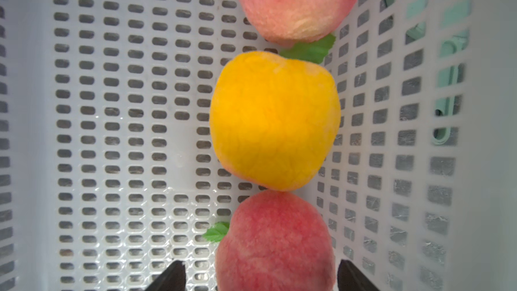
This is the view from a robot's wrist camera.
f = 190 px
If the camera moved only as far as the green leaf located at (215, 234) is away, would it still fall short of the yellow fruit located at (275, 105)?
no
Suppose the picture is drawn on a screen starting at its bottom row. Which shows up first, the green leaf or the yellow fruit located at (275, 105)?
the green leaf
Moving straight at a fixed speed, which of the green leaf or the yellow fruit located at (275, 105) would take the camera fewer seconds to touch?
the yellow fruit
